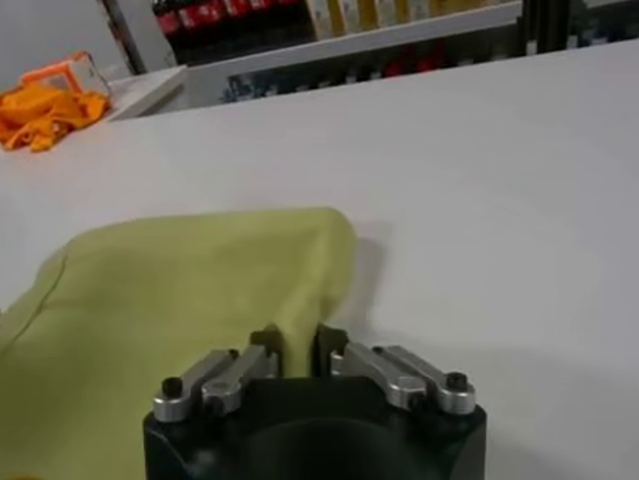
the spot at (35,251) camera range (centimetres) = 40.6
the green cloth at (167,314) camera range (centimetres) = 25.9
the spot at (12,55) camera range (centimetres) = 203.0
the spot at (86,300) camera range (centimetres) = 27.7
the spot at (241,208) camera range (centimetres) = 36.8
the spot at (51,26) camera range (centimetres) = 187.8
